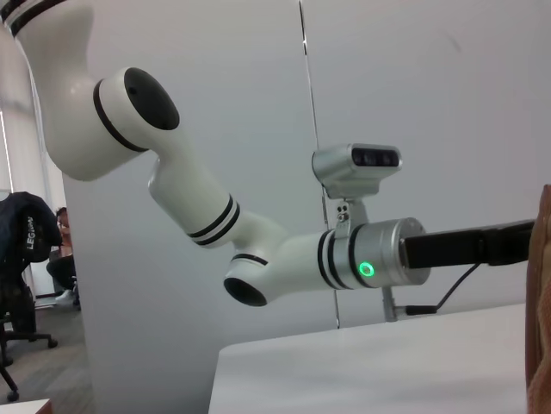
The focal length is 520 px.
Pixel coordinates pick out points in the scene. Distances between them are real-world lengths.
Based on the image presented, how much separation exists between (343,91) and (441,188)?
0.220 m

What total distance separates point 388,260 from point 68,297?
474.6cm

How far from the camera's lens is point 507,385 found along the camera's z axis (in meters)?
0.573

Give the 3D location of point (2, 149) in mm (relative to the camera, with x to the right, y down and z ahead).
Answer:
(-2362, -495, 4455)

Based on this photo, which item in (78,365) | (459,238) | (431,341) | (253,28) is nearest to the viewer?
(459,238)

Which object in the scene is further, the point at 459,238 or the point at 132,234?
the point at 132,234

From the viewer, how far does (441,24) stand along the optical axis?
82.4 cm

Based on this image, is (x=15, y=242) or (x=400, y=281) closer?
(x=400, y=281)

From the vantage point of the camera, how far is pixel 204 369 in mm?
834

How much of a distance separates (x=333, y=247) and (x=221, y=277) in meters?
0.358

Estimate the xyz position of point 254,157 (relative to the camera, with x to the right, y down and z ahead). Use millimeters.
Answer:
(-43, -81, 829)

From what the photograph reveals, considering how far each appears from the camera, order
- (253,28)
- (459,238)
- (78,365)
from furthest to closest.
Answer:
(78,365), (253,28), (459,238)

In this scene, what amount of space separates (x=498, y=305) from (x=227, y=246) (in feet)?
1.475

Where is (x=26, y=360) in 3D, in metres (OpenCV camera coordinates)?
(-1.565, 0.931, 3.230)

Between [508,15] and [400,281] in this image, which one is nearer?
[400,281]

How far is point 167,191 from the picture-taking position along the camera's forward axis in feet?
1.657

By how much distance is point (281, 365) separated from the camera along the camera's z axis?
707 mm

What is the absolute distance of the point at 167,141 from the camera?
48.0 cm

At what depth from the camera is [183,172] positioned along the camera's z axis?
0.501 meters

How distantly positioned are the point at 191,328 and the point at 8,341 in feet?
11.230

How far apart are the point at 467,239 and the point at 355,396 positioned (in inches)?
9.69

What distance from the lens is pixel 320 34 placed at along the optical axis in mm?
825

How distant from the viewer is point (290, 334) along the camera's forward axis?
2.740 ft
